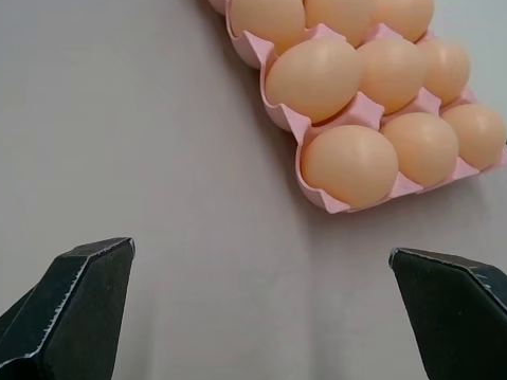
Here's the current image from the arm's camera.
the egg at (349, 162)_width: 4.0 cm
